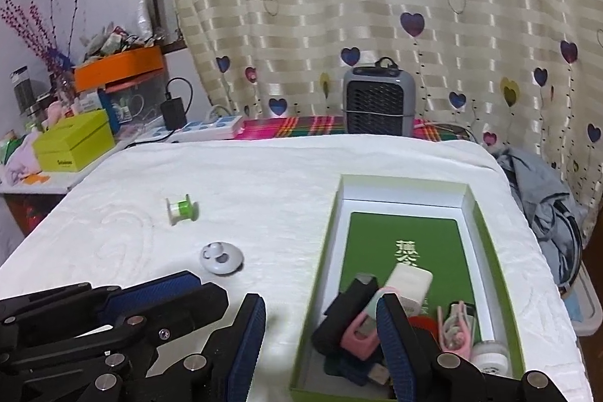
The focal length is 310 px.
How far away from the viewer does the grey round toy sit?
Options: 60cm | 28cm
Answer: 28cm
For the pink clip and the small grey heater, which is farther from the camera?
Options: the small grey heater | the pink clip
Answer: the small grey heater
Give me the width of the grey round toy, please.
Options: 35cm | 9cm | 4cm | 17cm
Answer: 4cm
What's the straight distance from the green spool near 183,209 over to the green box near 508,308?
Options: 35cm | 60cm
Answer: 35cm
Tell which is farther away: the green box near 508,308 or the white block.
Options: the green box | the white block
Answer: the white block
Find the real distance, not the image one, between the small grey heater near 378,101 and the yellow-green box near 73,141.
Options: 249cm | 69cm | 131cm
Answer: 69cm
